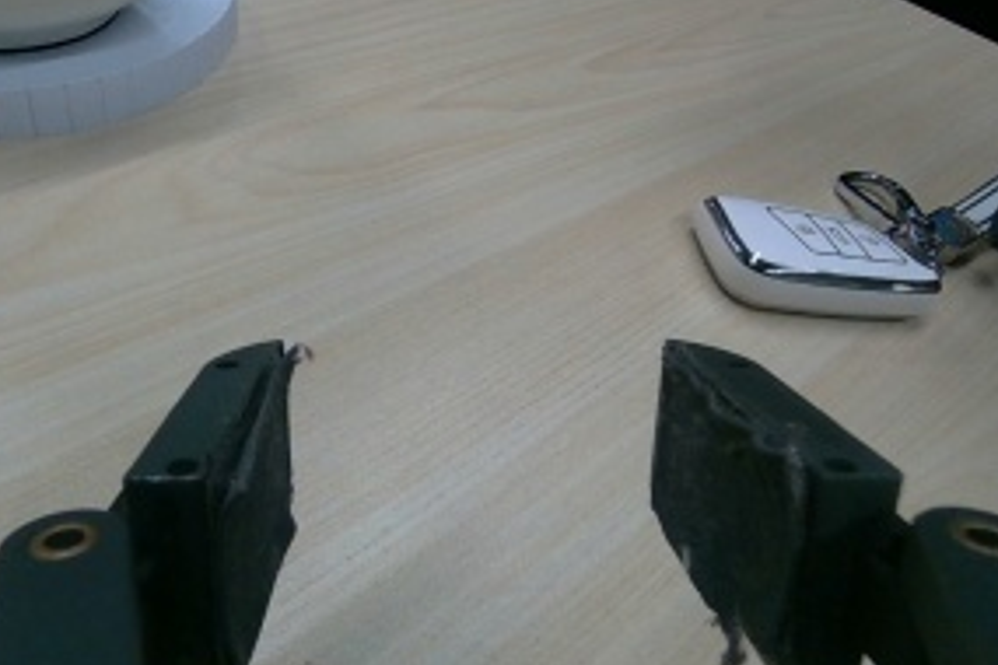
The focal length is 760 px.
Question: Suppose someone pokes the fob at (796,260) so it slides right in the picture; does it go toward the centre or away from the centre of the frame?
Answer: Away from the centre.

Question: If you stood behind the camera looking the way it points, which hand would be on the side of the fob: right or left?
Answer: Right.

